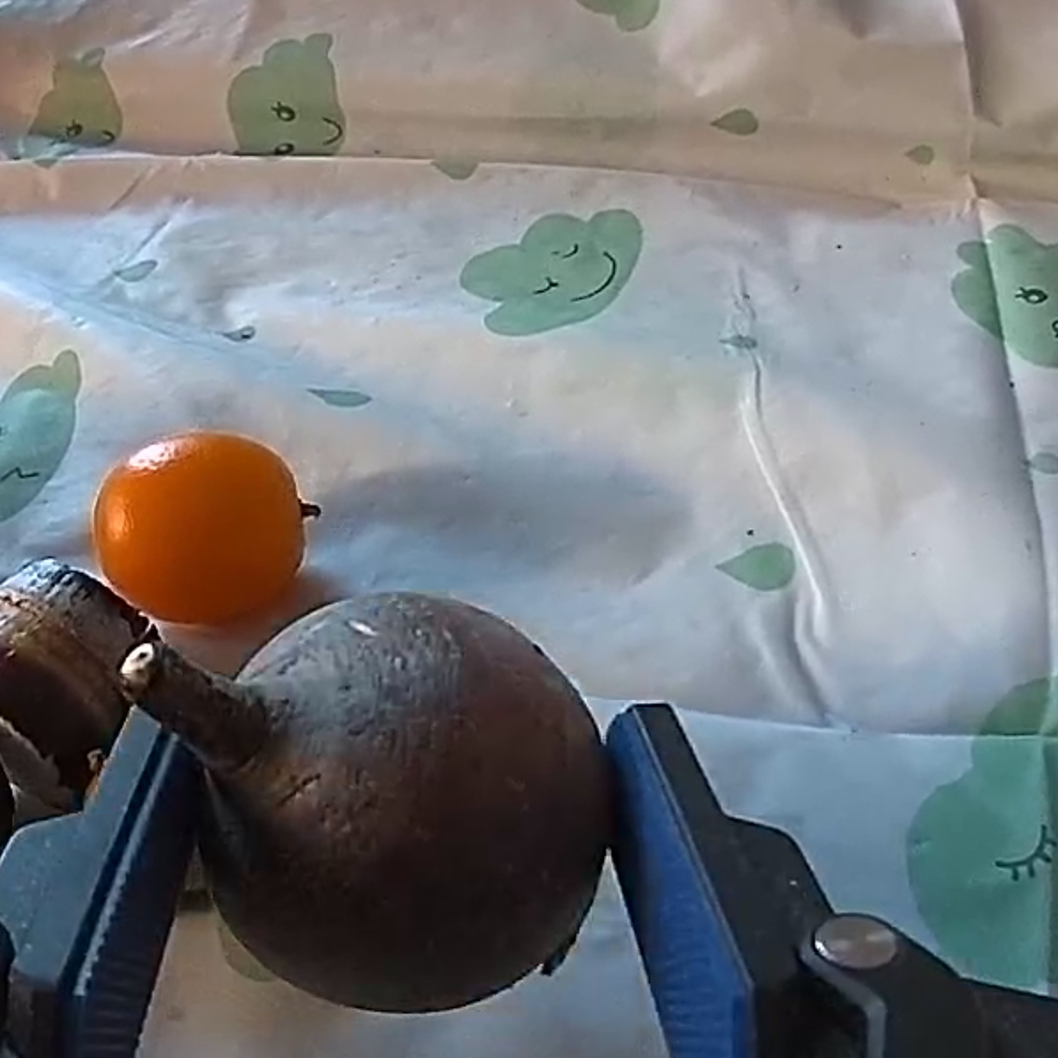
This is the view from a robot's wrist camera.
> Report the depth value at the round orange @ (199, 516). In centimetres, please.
Somewhere near 18.8 cm.
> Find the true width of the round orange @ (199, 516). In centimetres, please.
Around 3.9 cm, I'd say.
